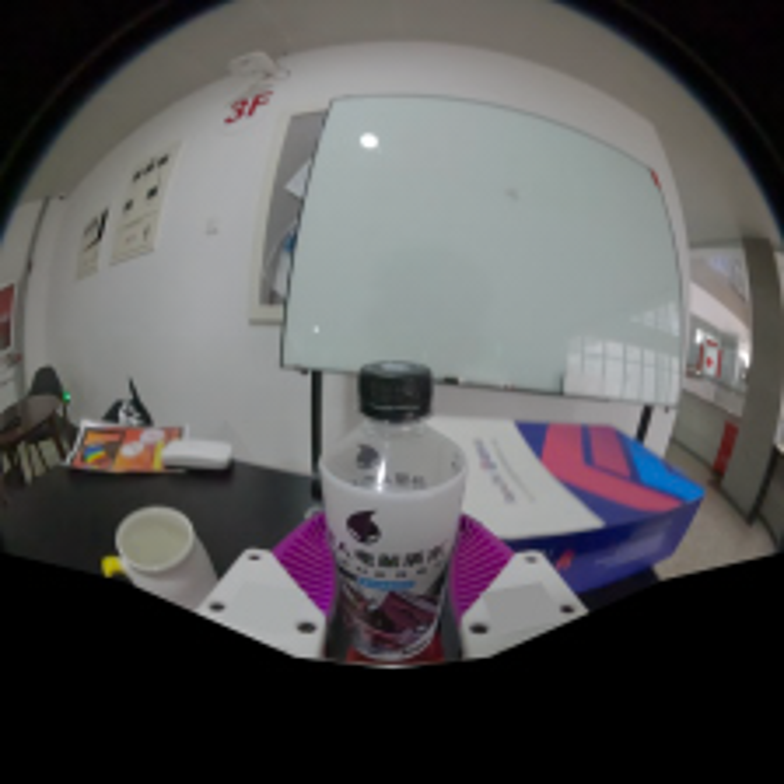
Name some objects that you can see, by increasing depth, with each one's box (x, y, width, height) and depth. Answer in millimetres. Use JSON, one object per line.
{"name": "white plastic object", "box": [458, 550, 130, 108], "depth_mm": 72}
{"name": "white plastic object", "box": [196, 550, 130, 108], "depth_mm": 72}
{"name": "blue cardboard box", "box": [430, 416, 274, 176], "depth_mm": 256}
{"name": "white plastic object", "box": [161, 441, 70, 28], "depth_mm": 403}
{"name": "whiteboard", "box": [284, 98, 398, 308], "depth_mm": 656}

